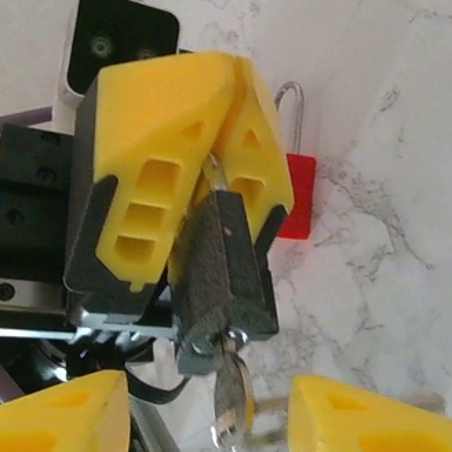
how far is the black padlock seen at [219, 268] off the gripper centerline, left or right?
Approximately 0.2 cm right.
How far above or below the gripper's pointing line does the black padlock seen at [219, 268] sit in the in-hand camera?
It's 1.3 cm up.
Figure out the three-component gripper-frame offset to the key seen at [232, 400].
It's 0.4 cm right, 0.7 cm down and 0.7 cm forward.
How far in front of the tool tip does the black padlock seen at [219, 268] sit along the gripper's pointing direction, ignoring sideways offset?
2.1 cm or so.
